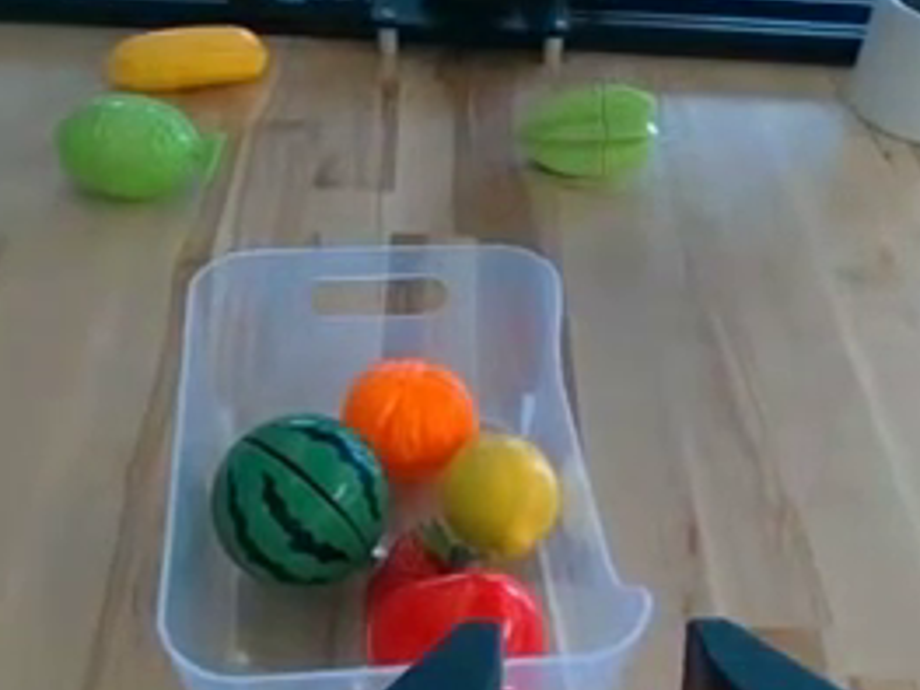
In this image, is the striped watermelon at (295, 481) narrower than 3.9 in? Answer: yes
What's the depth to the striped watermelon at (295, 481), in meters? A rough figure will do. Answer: 0.39 m
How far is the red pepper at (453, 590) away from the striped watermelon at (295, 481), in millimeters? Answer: 66 mm
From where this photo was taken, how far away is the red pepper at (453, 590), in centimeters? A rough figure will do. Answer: 37 cm
